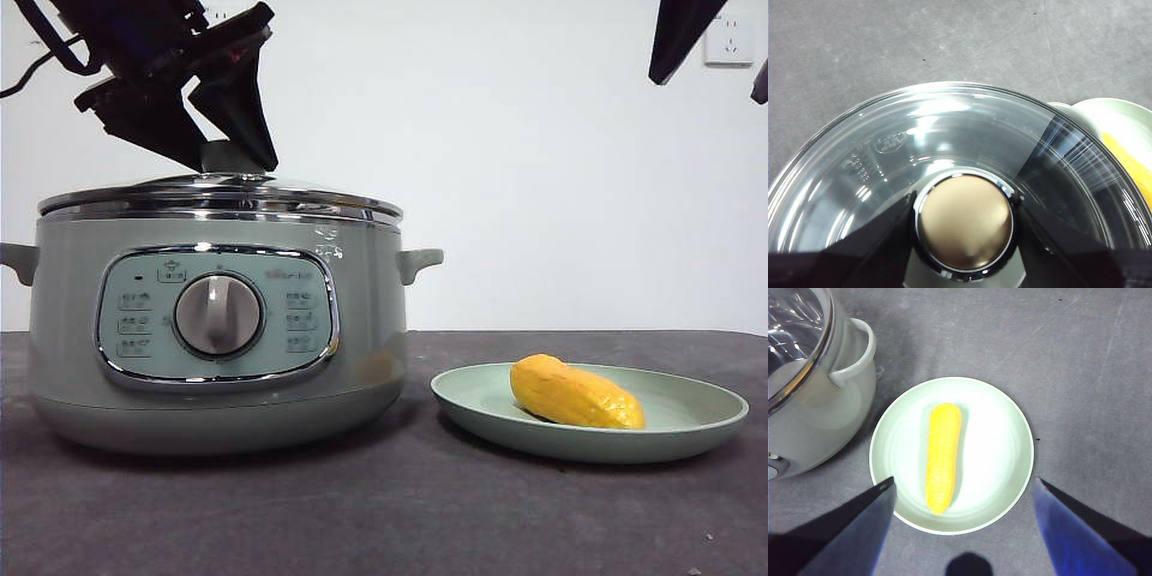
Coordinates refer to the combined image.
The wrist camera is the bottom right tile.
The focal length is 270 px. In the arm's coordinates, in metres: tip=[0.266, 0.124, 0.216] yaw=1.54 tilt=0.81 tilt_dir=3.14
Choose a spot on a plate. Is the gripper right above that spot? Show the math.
Plate: at (1015, 439)
Going straight down, the gripper lands at: (967, 526)
Error right in the picture: about 0.060 m
Error up in the picture: about 0.108 m
Picture right, in the arm's axes = (cos(yaw), sin(yaw)) = (cos(1.54), sin(1.54)) = (0.031, 1.000)
Picture up, in the arm's axes = (-sin(yaw), cos(yaw)) = (-1.000, 0.031)
Move = error right * picture right + error up * picture up = 0.060 * (0.031, 1.000) + 0.108 * (-1.000, 0.031) = (-0.106, 0.063) m
Target = tip + move = (0.266, 0.124) + (-0.106, 0.063) = (0.160, 0.187) m
Length of the move = sqrt((-0.106)^2 + 0.063^2) = 0.123 m
Lined up (within 0.02 m)? 0.123 >= 0.02, so no
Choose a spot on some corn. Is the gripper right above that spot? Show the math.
Corn: at (942, 456)
Going straight down, the gripper lands at: (967, 526)
Error right in the picture: about -0.029 m
Error up in the picture: about 0.074 m
Picture right, in the arm's axes = (cos(yaw), sin(yaw)) = (cos(1.54), sin(1.54)) = (0.031, 1.000)
Picture up, in the arm's axes = (-sin(yaw), cos(yaw)) = (-1.000, 0.031)
Move = error right * picture right + error up * picture up = -0.029 * (0.031, 1.000) + 0.074 * (-1.000, 0.031) = (-0.075, -0.027) m
Target = tip + move = (0.266, 0.124) + (-0.075, -0.027) = (0.191, 0.097) m
Length of the move = sqrt((-0.075)^2 + (-0.027)^2) = 0.080 m
Lined up (within 0.02 m)? 0.080 >= 0.02, so no
